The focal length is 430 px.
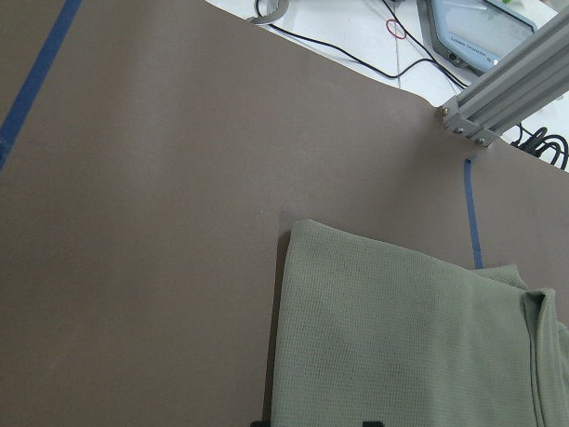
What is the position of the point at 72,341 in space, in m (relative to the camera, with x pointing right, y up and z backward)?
(-0.116, -0.070, -0.238)

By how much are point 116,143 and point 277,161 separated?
0.404 feet

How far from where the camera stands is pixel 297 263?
1.053 ft

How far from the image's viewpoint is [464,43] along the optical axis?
29.40 inches

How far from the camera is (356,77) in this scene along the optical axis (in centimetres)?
44.4

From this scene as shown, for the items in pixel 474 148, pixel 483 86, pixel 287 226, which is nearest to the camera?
pixel 287 226

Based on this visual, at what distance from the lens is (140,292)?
0.869 feet

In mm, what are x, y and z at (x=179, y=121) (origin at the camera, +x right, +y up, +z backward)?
(-79, 69, -327)

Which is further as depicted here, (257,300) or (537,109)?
(537,109)

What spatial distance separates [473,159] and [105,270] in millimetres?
396

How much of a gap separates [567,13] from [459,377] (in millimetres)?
315

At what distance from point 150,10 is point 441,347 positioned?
1.196 feet

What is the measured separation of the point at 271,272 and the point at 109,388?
0.414ft

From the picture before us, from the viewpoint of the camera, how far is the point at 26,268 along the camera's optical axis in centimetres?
24.2

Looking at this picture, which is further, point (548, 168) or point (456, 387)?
point (548, 168)

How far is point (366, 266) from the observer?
0.349 meters

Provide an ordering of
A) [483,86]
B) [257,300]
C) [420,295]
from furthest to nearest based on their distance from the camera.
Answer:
[483,86] → [420,295] → [257,300]

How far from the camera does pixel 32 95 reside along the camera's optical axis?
0.933 ft

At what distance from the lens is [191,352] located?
263 mm

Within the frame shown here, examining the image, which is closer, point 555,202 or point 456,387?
point 456,387

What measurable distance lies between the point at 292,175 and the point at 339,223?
56mm

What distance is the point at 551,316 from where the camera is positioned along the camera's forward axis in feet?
1.396

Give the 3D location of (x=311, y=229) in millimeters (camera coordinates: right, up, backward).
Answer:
(22, -12, -339)
